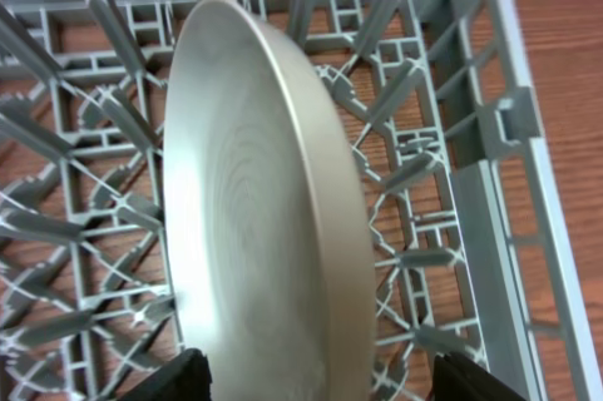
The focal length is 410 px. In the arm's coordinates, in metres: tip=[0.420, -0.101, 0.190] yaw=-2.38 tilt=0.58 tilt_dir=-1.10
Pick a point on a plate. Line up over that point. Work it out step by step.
Plate: pixel (272, 273)
Spot straight below the gripper: (320, 373)
Error right in the picture ~ -0.008 m
Error up in the picture ~ 0.024 m
Picture right, in the arm's axes = (cos(yaw), sin(yaw)) = (cos(-2.38), sin(-2.38)) = (-0.724, -0.690)
Picture up, in the arm's axes = (-sin(yaw), cos(yaw)) = (0.690, -0.724)
Move = error right * picture right + error up * picture up = -0.008 * (-0.724, -0.690) + 0.024 * (0.690, -0.724) = (0.022, -0.012) m
Goal = tip + move = (0.420, -0.101) + (0.022, -0.012) = (0.442, -0.113) m
Length of the move = sqrt(0.022**2 + (-0.012)**2) = 0.025 m
Lined up already (within 0.02 m)? 0.025 >= 0.02, so no
